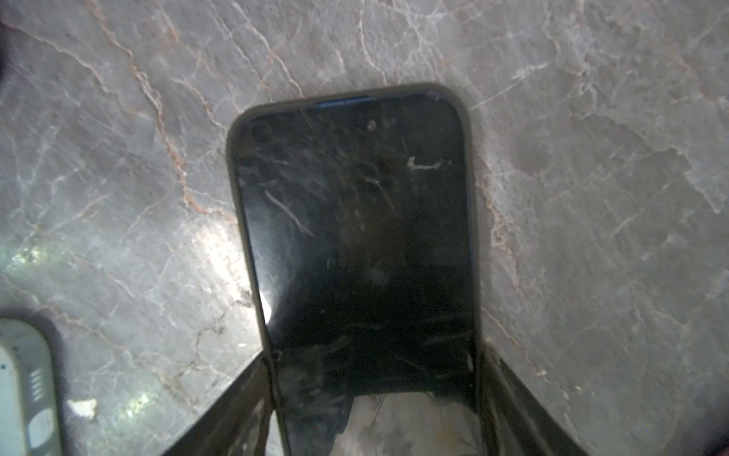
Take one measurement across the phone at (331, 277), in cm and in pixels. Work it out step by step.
Physical span ~ 7.7 cm
Opposite edges: (252, 284), (474, 267)
Span in the image = sqrt((474 - 252)**2 + (284 - 267)**2) = 223 px
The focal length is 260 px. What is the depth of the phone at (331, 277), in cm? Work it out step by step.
Depth = focal length * physical span / span in the image = 260 * 7.7 / 223 = 9.0 cm
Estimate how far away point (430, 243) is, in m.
0.088
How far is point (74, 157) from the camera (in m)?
0.088
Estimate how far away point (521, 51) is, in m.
0.085
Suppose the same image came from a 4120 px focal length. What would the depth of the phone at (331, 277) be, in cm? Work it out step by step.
Depth = focal length * physical span / span in the image = 4120 * 7.7 / 223 = 142.3 cm
